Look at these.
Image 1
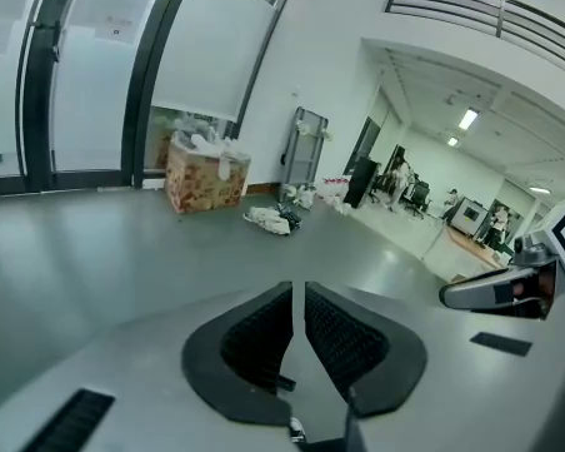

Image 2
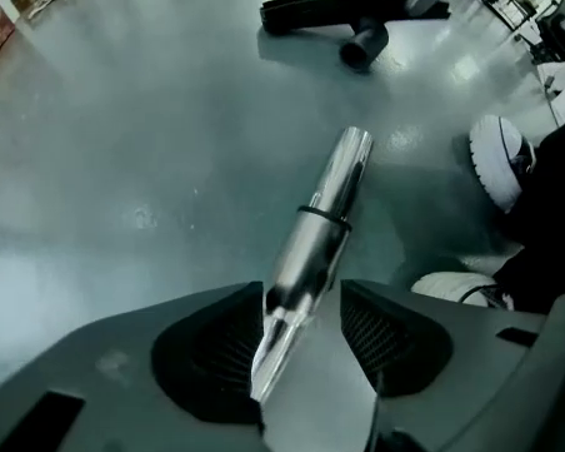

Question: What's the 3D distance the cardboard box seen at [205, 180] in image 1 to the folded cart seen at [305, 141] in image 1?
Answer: 4.0 feet

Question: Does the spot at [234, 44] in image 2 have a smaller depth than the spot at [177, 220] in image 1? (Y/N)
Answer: Y

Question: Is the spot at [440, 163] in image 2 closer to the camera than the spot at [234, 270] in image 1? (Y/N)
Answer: Y

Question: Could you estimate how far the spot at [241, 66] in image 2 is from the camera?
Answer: 0.5 feet

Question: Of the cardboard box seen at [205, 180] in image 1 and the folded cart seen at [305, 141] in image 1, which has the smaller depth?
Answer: the cardboard box

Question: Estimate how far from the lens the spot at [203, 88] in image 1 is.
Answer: 4.2 feet

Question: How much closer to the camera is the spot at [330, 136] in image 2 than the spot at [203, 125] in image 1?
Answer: 4.5 feet

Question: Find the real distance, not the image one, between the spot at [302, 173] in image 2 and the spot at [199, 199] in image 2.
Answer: 0.3 feet

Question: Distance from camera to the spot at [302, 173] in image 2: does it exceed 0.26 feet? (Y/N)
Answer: Y

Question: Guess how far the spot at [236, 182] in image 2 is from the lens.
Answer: 0.5 feet

